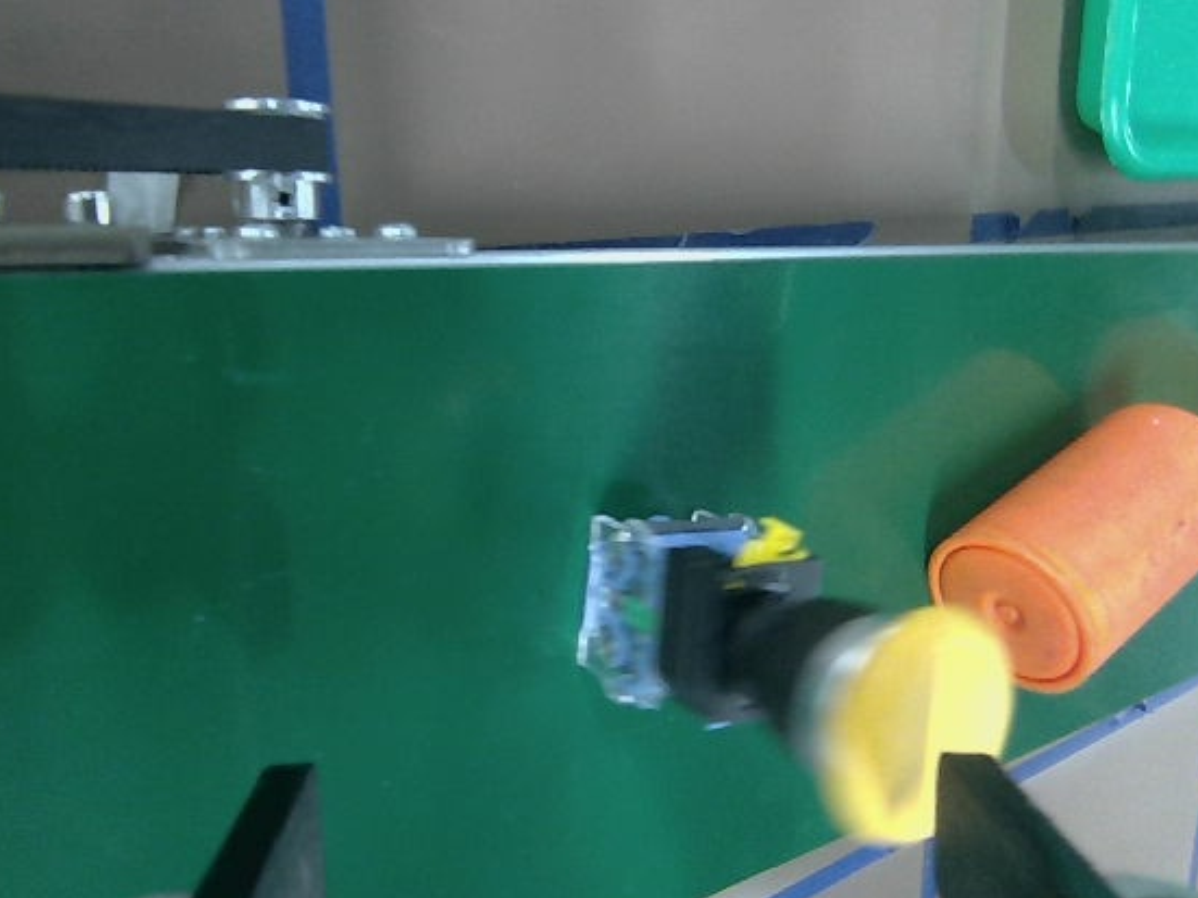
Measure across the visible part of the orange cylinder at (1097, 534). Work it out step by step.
Real size ≈ 4.6 cm
Opposite edges: (1037, 471), (1163, 603)
Size in the image = √((1163 - 1037)² + (603 - 471)²) = 182 px
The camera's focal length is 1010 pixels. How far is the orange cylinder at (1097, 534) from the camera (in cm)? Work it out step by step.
Depth = focal length × real size / size in the image = 1010 × 4.6 / 182 = 25.5 cm
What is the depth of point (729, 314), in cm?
20.8
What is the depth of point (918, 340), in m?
0.241
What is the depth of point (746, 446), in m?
0.217
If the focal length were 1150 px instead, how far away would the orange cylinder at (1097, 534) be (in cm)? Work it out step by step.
Depth = focal length × real size / size in the image = 1150 × 4.6 / 182 = 29.1 cm
